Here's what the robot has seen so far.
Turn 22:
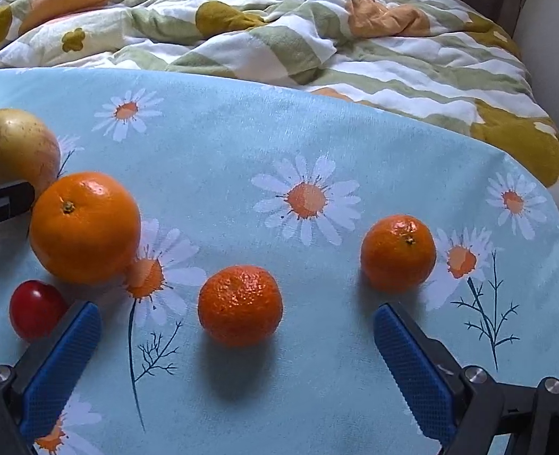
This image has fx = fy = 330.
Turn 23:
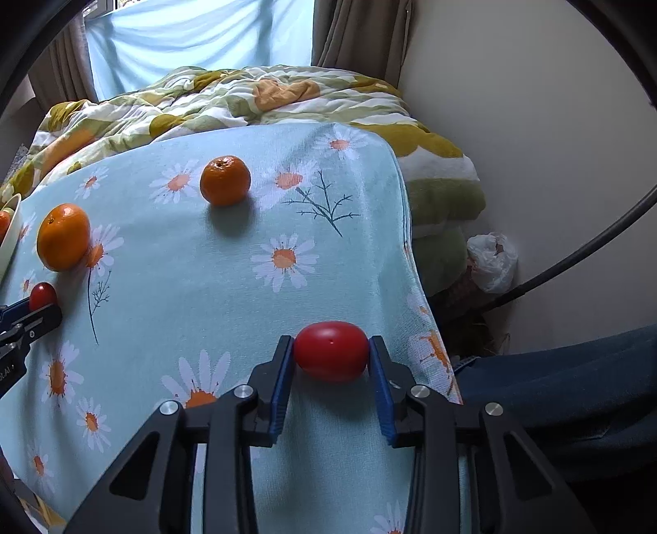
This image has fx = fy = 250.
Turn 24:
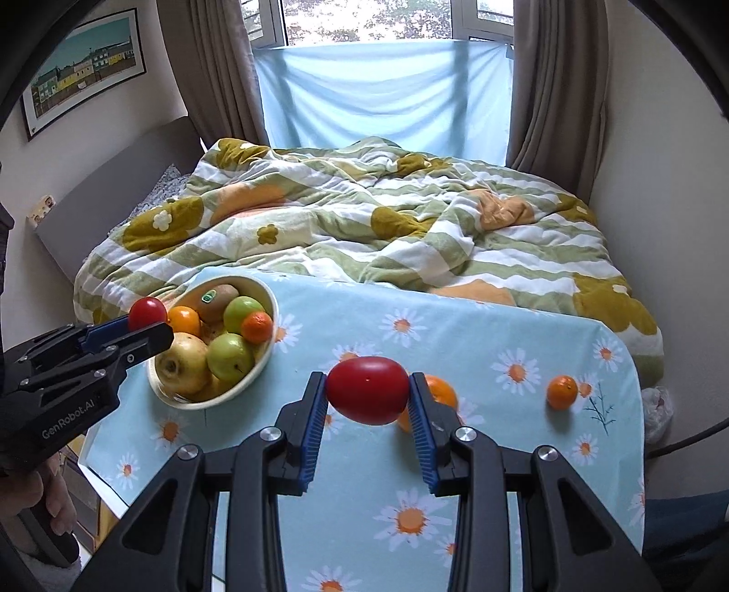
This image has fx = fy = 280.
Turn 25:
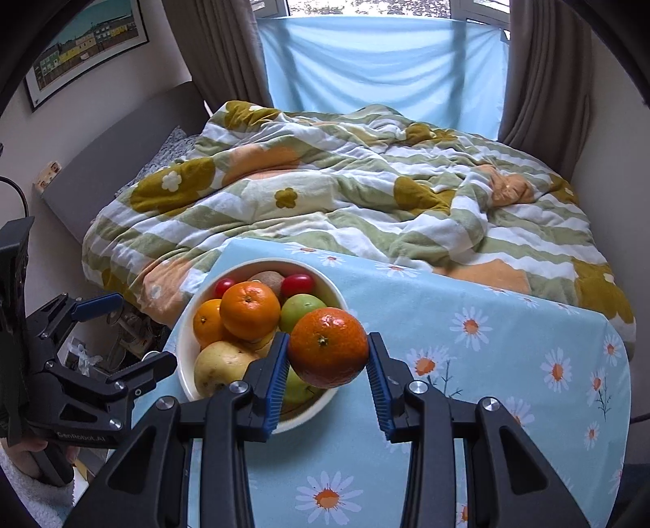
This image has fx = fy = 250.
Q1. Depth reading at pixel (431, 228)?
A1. ~480 mm

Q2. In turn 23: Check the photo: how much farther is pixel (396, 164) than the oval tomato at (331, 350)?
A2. ~69 mm

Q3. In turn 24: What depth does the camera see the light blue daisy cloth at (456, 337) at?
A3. ~313 mm

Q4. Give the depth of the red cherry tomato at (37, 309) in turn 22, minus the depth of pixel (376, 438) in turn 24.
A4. -129 mm

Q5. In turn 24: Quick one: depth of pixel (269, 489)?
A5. ~60 mm

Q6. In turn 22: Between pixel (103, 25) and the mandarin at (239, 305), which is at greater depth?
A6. pixel (103, 25)

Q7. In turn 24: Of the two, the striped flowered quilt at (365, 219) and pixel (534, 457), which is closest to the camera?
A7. pixel (534, 457)

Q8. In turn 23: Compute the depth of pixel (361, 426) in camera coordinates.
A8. ~112 mm

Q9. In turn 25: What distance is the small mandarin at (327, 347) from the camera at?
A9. ~95 mm

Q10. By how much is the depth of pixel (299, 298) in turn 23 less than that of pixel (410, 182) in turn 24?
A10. 788 mm

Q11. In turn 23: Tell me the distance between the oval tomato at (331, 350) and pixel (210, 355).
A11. ~67 mm

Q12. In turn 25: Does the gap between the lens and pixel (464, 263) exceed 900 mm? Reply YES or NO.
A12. NO

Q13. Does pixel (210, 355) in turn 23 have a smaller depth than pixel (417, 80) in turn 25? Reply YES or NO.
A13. YES

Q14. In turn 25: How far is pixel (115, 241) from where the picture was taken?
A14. ~633 mm

